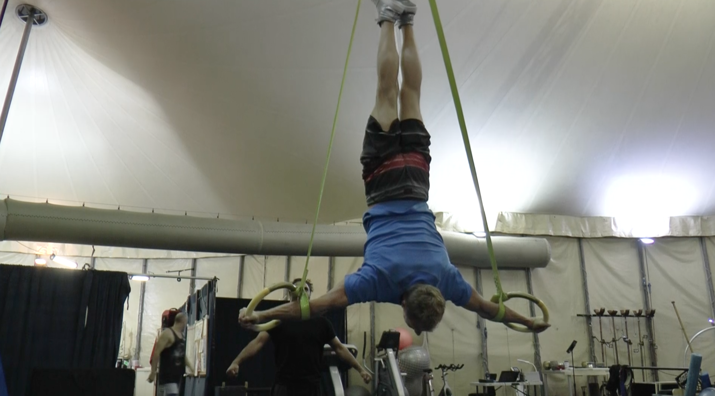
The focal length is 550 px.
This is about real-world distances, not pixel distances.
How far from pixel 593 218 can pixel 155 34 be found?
23.8 feet

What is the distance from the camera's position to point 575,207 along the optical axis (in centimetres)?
910

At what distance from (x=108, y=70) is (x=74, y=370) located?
3.40 metres

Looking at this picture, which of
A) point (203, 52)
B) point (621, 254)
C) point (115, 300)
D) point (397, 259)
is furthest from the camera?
point (621, 254)

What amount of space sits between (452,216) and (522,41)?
339 cm

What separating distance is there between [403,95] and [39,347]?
21.2 feet

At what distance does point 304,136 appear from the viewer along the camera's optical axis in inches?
290

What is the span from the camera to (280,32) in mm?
5879

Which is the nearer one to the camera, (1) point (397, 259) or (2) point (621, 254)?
(1) point (397, 259)

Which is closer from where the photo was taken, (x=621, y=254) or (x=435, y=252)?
(x=435, y=252)

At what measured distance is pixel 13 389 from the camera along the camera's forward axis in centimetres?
695

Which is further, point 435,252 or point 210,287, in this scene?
point 210,287

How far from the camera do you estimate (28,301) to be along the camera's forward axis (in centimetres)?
731

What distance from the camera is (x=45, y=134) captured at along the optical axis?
7.76 m

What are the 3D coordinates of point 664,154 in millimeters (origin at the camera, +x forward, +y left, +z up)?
(7969, -4423, 621)

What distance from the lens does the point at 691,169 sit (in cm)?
831

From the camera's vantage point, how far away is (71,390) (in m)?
5.30

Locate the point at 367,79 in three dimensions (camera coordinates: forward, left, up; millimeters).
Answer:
(6543, -124, 1401)

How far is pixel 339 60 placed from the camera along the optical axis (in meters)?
6.19

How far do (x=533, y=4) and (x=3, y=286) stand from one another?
24.2 ft

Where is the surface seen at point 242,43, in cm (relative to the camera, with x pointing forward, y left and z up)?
(600, 125, 167)

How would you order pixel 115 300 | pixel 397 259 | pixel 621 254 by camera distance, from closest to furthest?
pixel 397 259
pixel 115 300
pixel 621 254

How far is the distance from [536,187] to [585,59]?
250 centimetres
